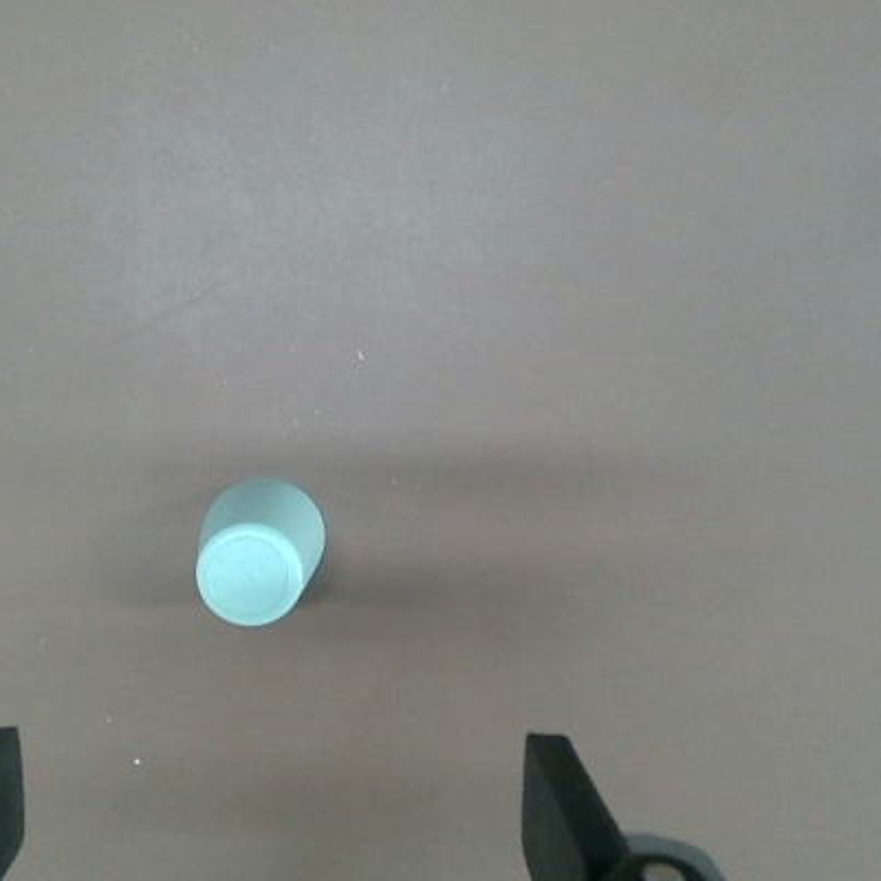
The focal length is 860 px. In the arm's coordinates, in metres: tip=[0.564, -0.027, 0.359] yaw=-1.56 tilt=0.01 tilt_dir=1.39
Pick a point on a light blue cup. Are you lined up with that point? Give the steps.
Light blue cup: pixel (260, 538)
Going straight down, the gripper lands at: (321, 474)
Offset right in the picture ≈ -0.029 m
Offset up in the picture ≈ -0.020 m
Picture right, in the arm's axes = (cos(yaw), sin(yaw)) = (cos(-1.56), sin(-1.56)) = (0.011, -1.000)
Picture up, in the arm's axes = (-sin(yaw), cos(yaw)) = (1.000, 0.011)
Move = offset right * picture right + offset up * picture up = -0.029 * (0.011, -1.000) + (-0.020) * (1.000, 0.011) = (-0.020, 0.029) m
Target = tip + move = (0.564, -0.027) + (-0.020, 0.029) = (0.544, 0.002) m
Distance to move = sqrt((-0.020)^2 + 0.029^2) = 0.035 m
Lined up (within 0.02 m)? 0.035 >= 0.02, so no
